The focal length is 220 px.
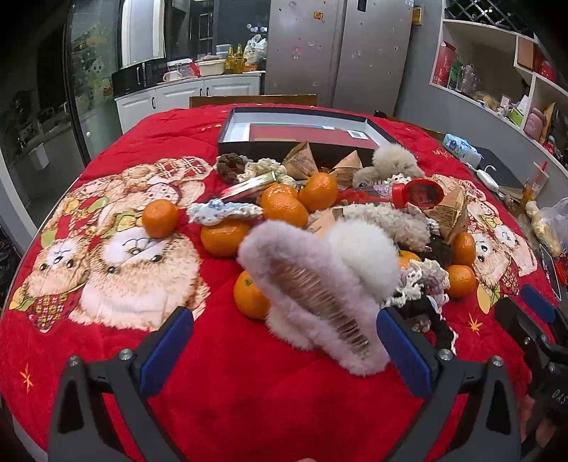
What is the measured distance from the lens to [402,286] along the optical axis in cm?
13.2

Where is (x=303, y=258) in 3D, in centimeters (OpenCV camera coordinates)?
(0.9, 0.7, 9.9)

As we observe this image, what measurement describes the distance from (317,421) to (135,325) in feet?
0.476

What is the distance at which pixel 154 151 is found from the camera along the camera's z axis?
320 millimetres

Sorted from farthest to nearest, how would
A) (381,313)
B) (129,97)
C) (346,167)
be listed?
(129,97) > (346,167) > (381,313)

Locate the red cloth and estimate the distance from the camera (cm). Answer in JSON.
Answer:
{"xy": [248, 383], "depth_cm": 11.6}

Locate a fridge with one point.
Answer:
(337, 53)

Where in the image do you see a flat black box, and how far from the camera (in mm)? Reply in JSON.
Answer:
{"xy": [298, 129], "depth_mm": 388}

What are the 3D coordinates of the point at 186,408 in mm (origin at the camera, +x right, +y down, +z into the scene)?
(-62, 104, 98)

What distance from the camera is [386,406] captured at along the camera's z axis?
0.346ft

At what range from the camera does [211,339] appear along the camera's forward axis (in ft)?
0.438

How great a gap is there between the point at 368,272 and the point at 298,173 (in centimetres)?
17.8

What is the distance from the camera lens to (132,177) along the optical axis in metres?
0.264

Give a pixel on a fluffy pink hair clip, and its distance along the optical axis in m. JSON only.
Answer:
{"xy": [312, 302], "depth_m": 0.116}

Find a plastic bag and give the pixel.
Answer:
[550, 227]

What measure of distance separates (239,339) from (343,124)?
478mm

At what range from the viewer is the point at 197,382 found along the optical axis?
11.2cm

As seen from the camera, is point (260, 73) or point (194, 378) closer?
point (194, 378)

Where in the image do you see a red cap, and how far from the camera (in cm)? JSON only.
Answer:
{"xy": [422, 192], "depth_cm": 15.8}

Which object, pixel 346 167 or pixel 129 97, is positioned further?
pixel 129 97

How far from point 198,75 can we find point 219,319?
6.391 feet

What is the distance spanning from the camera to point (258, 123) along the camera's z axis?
403 mm

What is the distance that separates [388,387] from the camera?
0.115 metres
